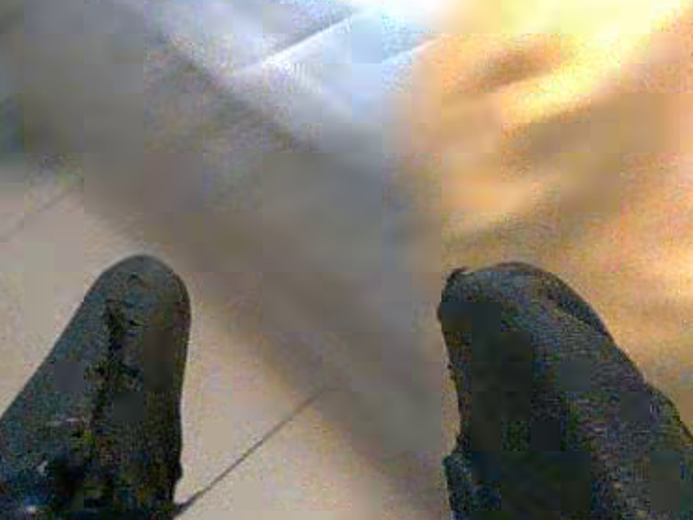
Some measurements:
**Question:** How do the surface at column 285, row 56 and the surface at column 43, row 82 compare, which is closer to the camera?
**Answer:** surface at column 285, row 56

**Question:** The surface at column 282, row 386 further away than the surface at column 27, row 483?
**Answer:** Yes.

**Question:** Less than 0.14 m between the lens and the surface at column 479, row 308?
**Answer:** Yes.

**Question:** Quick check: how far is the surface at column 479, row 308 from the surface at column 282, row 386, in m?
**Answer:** 0.799

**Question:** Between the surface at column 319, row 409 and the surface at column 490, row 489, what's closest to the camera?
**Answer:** surface at column 490, row 489

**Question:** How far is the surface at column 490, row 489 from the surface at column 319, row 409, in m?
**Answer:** 0.790

